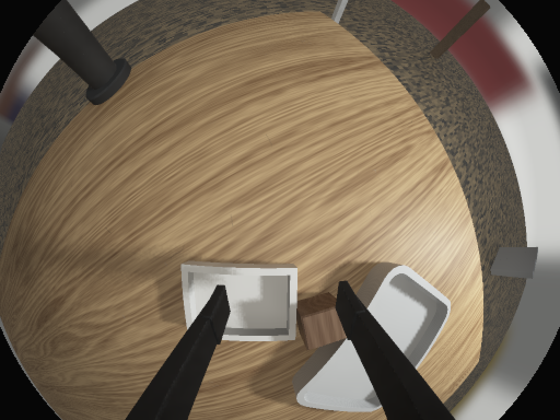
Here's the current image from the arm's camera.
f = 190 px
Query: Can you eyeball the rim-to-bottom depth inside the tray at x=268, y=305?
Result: About 1.4 centimeters.
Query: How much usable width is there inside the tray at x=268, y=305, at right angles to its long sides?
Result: About 5.9 centimeters.
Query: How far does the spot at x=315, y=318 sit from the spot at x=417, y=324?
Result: About 17.3 centimeters.
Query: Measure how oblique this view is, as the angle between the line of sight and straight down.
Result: About 9°.
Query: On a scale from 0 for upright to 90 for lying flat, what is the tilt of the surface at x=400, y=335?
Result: About 90°.
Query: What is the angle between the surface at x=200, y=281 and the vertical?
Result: About 90°.
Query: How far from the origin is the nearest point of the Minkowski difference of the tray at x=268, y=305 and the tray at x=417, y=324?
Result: About 4.1 centimeters.
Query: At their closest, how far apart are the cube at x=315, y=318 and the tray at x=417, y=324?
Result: About 0.6 centimeters.
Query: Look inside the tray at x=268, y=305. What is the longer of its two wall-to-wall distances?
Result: About 8.8 centimeters.
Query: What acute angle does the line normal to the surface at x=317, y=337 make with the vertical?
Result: About 0°.
